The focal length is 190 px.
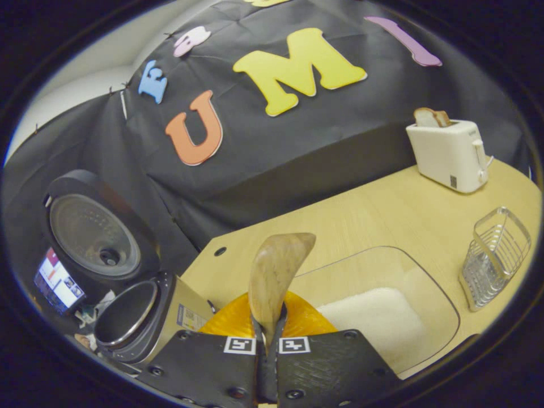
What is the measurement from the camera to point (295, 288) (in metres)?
0.32

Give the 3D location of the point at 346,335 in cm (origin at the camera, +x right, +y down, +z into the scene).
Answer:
(3.7, 7.0, 6.3)

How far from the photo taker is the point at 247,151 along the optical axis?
0.66m

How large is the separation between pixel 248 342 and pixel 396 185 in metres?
0.58

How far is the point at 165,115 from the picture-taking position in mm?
705

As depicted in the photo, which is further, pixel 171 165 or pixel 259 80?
pixel 171 165

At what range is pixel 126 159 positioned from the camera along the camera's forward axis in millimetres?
779

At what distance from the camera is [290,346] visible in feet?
0.19

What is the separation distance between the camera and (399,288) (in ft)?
0.65

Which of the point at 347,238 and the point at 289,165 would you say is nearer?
the point at 347,238

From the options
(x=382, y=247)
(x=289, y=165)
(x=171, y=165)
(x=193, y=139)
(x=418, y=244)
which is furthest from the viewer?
(x=171, y=165)

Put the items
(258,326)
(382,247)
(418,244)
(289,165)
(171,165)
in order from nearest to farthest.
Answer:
(258,326) < (418,244) < (382,247) < (289,165) < (171,165)

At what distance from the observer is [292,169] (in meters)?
0.64

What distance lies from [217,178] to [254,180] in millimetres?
175

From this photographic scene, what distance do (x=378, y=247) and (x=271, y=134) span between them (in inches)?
20.06

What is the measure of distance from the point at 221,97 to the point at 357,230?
0.69m

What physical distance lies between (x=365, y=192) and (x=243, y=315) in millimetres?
546

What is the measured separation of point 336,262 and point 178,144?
2.738 ft

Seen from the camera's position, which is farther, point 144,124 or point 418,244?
point 144,124

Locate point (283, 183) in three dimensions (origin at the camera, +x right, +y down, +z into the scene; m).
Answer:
(0.043, -0.085, 0.679)

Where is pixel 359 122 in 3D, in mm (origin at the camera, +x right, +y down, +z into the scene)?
(266, -288, 477)

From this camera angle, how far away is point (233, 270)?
1.599 feet

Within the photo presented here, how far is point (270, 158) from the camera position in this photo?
64.5 centimetres
